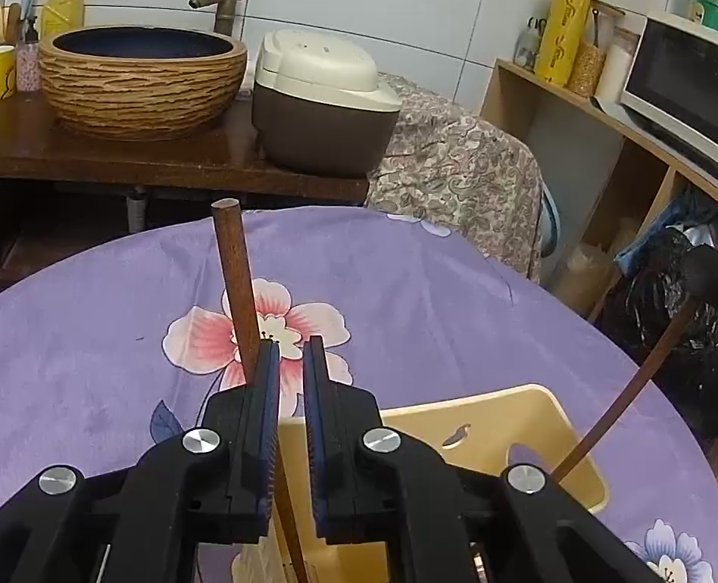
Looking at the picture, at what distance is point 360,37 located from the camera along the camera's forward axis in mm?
1016

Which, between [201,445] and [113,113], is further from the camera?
[113,113]

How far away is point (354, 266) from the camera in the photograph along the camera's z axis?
1.667ft

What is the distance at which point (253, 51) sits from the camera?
0.962 meters

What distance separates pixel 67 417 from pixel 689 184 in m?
0.975

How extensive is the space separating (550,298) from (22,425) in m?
0.575

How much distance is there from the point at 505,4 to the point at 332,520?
133.4 centimetres

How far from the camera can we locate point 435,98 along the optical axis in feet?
3.019

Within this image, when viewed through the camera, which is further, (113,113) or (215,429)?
(113,113)

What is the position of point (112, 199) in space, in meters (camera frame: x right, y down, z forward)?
(-0.572, -0.206, 0.959)

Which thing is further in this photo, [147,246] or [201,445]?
[147,246]

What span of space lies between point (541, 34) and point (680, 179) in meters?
0.584

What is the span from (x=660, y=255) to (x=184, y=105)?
0.823m

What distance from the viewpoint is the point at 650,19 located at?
0.747 metres

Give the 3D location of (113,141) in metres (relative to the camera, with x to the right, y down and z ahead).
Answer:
(-0.384, -0.232, 0.632)

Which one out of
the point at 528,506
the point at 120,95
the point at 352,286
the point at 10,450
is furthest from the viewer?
the point at 120,95

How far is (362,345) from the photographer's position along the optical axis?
425 mm

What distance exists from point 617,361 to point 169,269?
51.5cm

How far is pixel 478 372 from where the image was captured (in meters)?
0.434

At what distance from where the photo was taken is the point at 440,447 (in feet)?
0.694

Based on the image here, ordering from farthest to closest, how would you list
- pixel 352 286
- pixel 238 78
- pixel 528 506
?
pixel 238 78
pixel 352 286
pixel 528 506

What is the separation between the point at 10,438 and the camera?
24.5cm

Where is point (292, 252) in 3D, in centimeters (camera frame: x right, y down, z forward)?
(-7.1, -4.2, 49.5)
